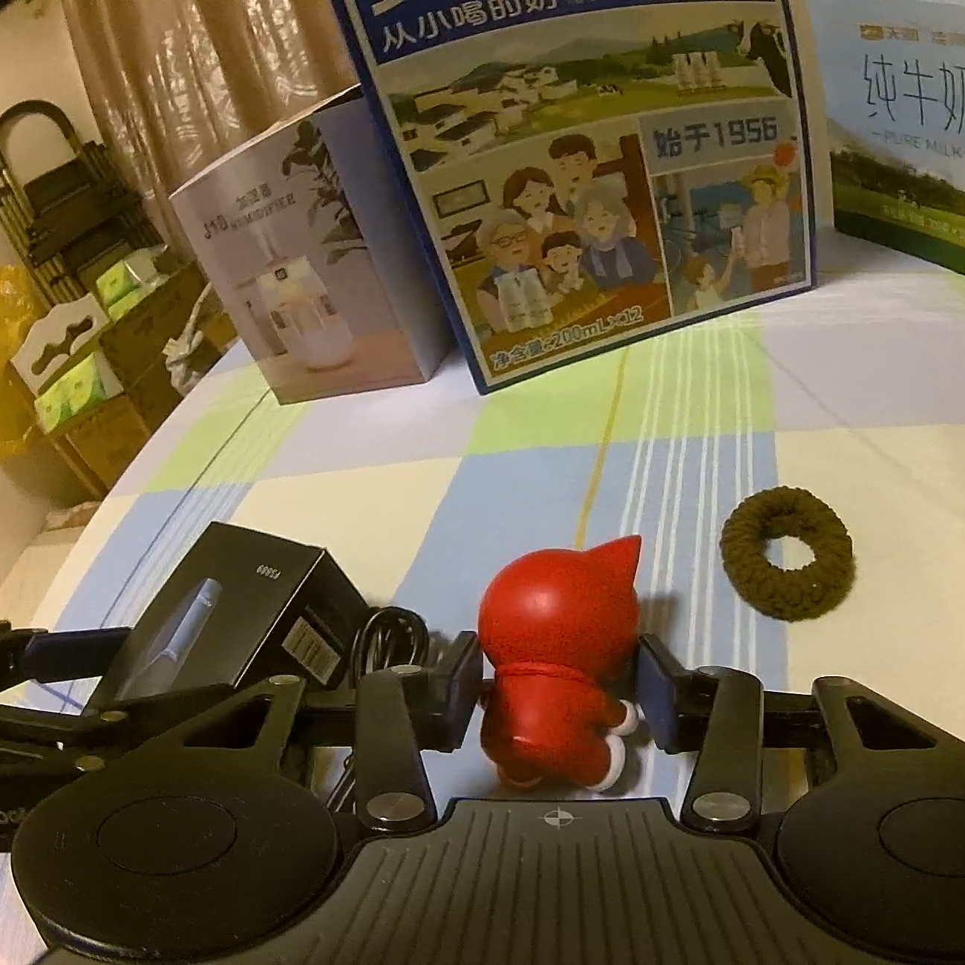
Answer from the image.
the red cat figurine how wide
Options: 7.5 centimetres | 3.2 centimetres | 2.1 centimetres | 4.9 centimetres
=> 3.2 centimetres
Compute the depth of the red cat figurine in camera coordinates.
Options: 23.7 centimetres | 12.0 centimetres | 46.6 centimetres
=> 12.0 centimetres
